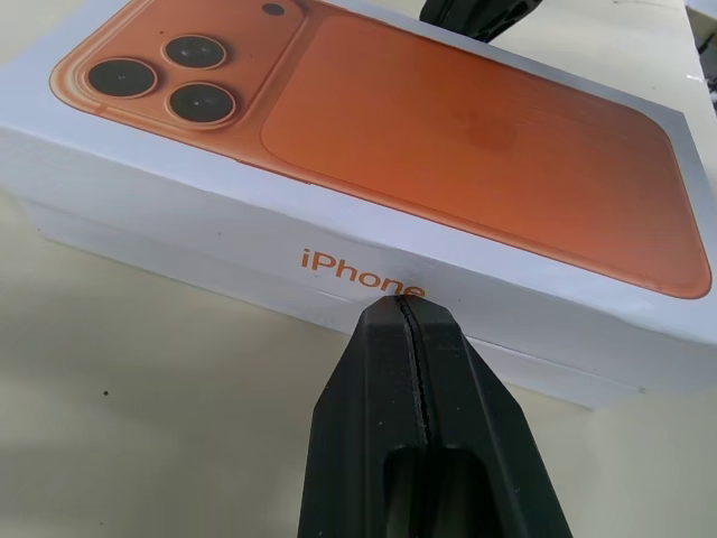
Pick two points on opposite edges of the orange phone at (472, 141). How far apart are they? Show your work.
Actual size ≈ 15.4 cm
Endpoints: (103, 27), (690, 209)
Apparent size = √((690 − 103)² + (209 − 27)²) = 615 px
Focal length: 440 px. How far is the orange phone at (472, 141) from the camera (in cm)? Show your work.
Depth = focal length × actual size ÷ apparent size = 440 × 15.4 ÷ 615 = 11.0 cm
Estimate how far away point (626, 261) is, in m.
0.095
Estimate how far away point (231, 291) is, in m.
0.123
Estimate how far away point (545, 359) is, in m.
0.110
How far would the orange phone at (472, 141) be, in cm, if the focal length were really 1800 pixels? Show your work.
Depth = focal length × actual size ÷ apparent size = 1800 × 15.4 ÷ 615 = 45.1 cm
